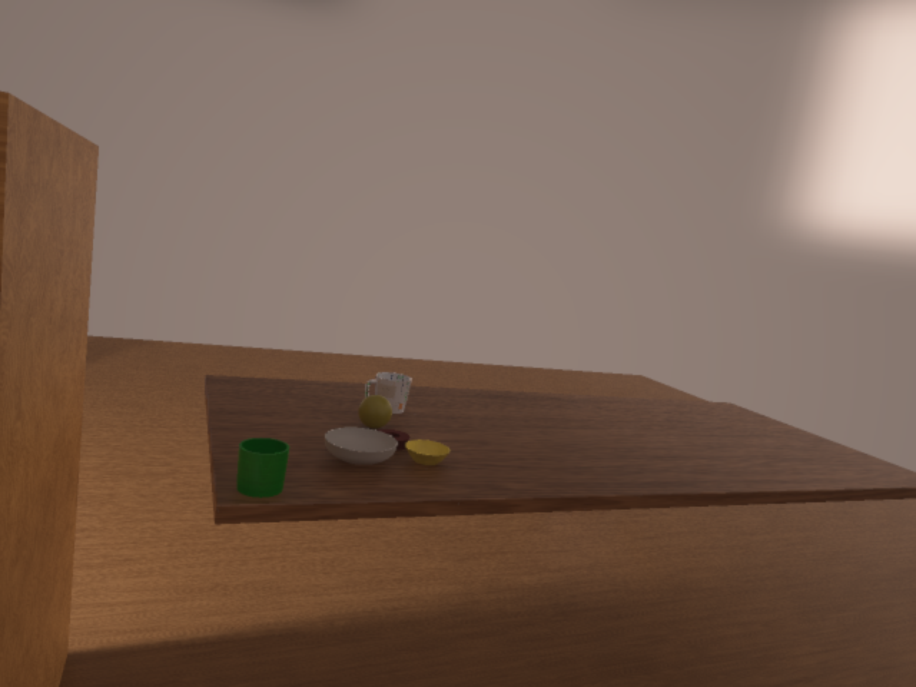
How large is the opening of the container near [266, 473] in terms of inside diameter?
6.7 centimeters
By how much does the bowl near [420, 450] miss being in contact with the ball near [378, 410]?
11.7 centimeters
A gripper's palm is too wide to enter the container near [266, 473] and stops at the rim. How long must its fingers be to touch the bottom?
6.1 centimeters
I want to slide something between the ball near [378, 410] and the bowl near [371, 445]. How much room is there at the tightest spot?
9.7 centimeters
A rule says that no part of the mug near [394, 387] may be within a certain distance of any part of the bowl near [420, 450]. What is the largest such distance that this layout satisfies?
24.8 centimeters
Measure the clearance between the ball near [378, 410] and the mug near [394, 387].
8.6 centimeters
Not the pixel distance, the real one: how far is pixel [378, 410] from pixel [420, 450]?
14.2 centimeters
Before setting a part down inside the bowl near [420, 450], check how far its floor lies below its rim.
2.3 centimeters
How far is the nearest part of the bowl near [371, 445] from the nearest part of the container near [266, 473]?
12.1 centimeters
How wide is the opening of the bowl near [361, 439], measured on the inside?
12.8 centimeters
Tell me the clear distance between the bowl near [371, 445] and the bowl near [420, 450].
2.3 centimeters
